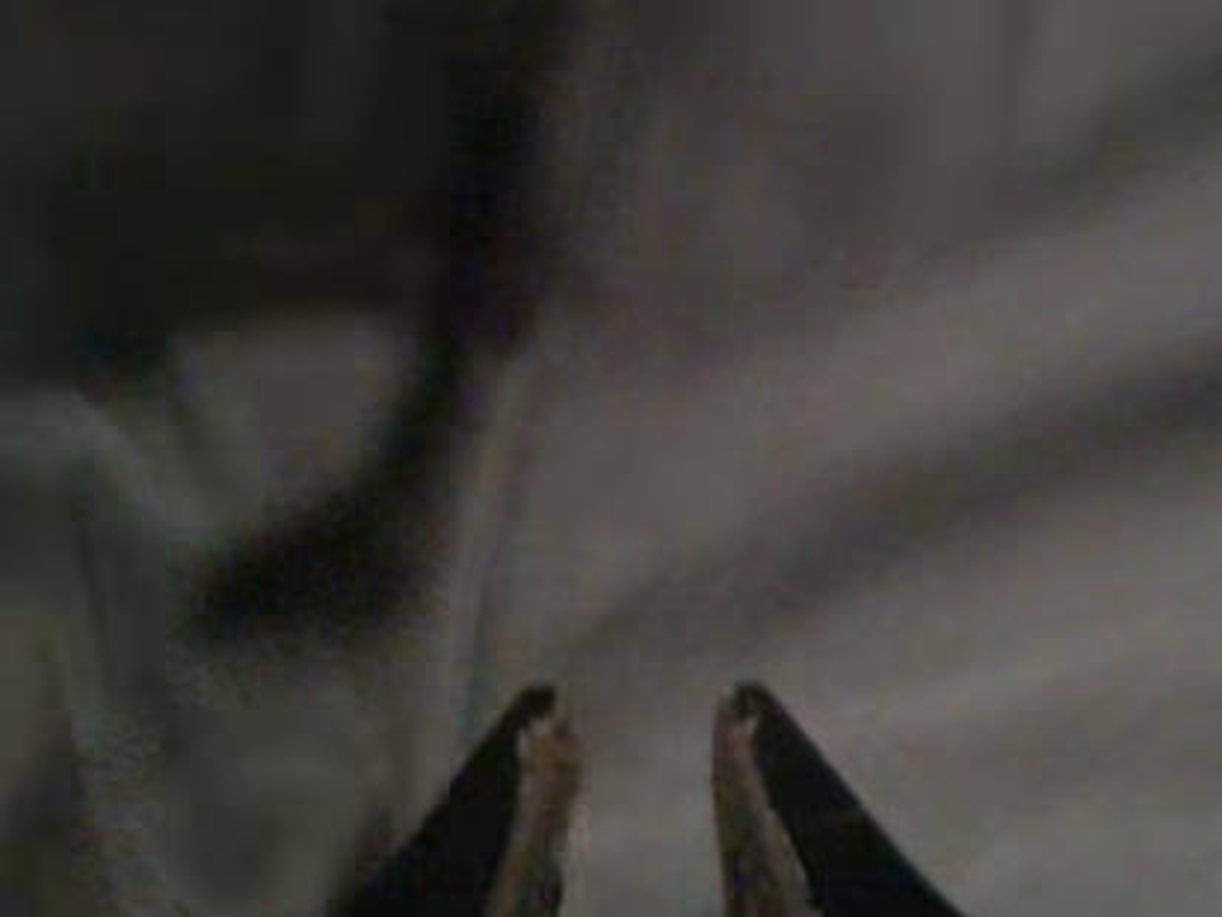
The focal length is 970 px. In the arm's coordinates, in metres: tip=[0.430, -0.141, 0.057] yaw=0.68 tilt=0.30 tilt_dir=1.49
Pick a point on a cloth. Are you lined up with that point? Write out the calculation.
Cloth: pixel (1025, 421)
Where the gripper would land: (554, 496)
Error right in the picture: about 0.086 m
Error up in the picture: about 0.009 m
Picture right, in the arm's axes = (cos(yaw), sin(yaw)) = (cos(0.68), sin(0.68)) = (0.778, 0.629)
Picture up, in the arm's axes = (-sin(yaw), cos(yaw)) = (-0.629, 0.778)
Move = error right * picture right + error up * picture up = 0.086 * (0.778, 0.629) + 0.009 * (-0.629, 0.778) = (0.061, 0.061) m
Target = tip + move = (0.430, -0.141) + (0.061, 0.061) = (0.491, -0.080) m
Length of the move = sqrt(0.061^2 + 0.061^2) = 0.086 m
Lined up (within 0.02 m)? 0.086 >= 0.02, so no
